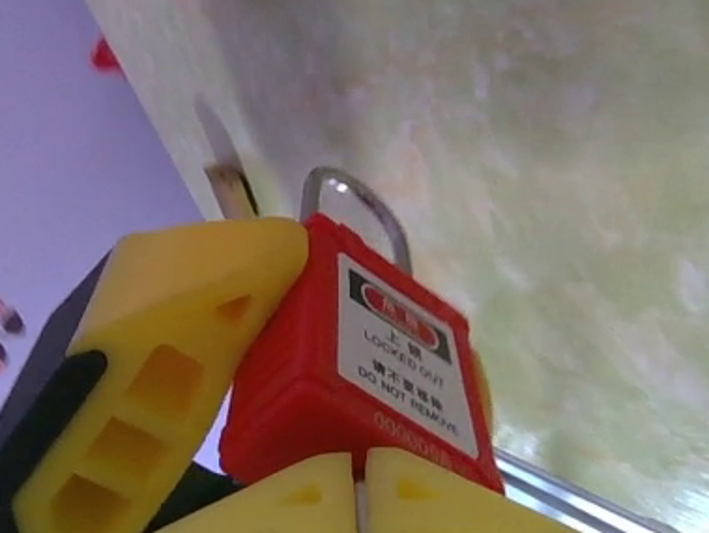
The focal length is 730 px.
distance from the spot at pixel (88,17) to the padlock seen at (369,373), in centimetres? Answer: 71.2
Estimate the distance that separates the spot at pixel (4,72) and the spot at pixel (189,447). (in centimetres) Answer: 68.1
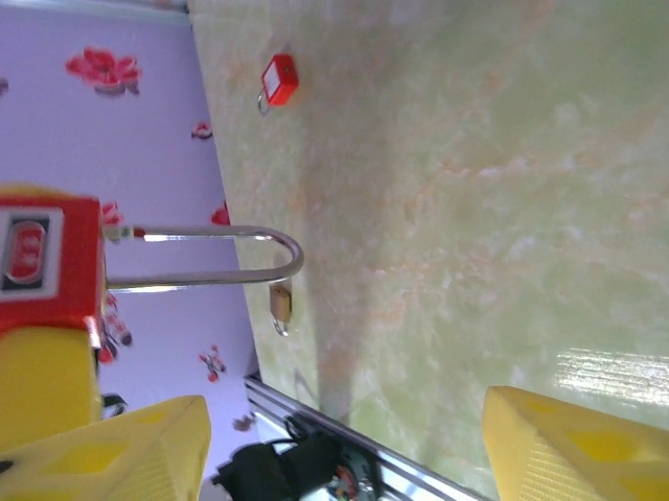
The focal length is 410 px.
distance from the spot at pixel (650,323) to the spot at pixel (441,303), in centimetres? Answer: 14.6
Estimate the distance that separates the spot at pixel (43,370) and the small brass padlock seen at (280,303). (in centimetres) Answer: 48.2
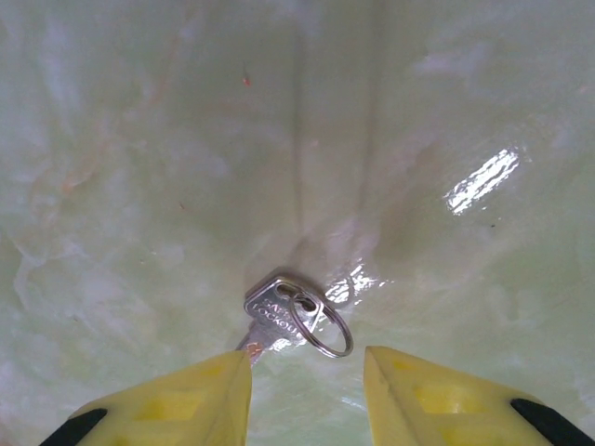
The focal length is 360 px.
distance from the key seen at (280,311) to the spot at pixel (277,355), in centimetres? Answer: 2.0
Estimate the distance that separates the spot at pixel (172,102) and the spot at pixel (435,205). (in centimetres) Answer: 7.3
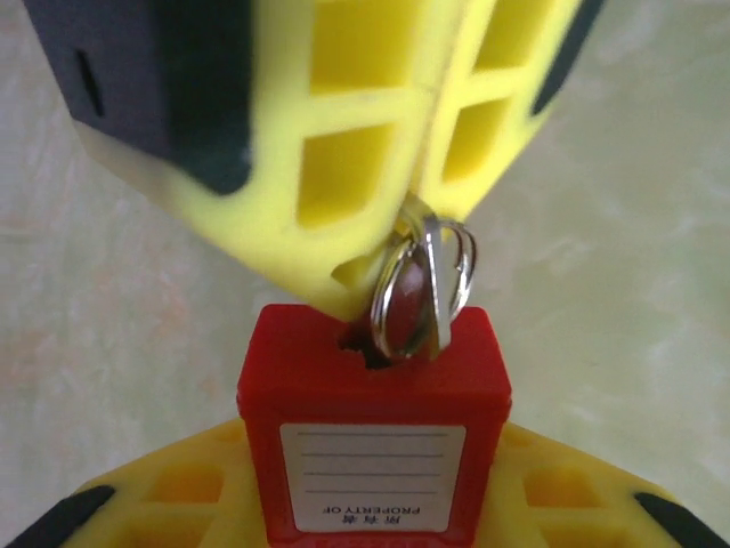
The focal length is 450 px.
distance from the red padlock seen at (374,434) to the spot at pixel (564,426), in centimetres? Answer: 12.3
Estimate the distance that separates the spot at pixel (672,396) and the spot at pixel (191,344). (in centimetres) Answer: 22.3
